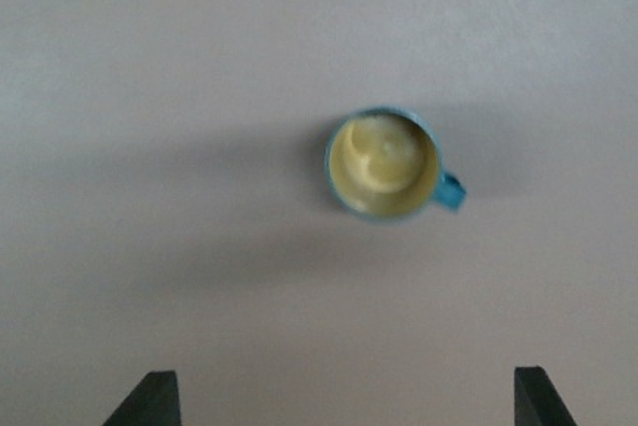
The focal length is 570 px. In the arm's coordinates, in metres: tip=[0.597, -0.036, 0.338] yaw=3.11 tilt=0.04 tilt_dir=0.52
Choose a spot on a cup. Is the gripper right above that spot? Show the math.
Cup: at (385, 173)
Spot straight below the gripper: (384, 184)
Offset right in the image ≈ 0.001 m
Offset up in the image ≈ 0.009 m
Image right, in the arm's axes = (cos(yaw), sin(yaw)) = (cos(3.11), sin(3.11)) = (-1.000, 0.032)
Image up, in the arm's axes = (-sin(yaw), cos(yaw)) = (-0.032, -1.000)
Move = offset right × image right + offset up × image up = 0.001 × (-1.000, 0.032) + 0.009 × (-0.032, -1.000) = (-0.001, -0.009) m
Goal = tip + move = (0.597, -0.036) + (-0.001, -0.009) = (0.596, -0.045) m
Distance to move = √((-0.001)² + (-0.009)²) = 0.009 m
Lined up (within 0.02 m)? 0.009 < 0.02, so yes
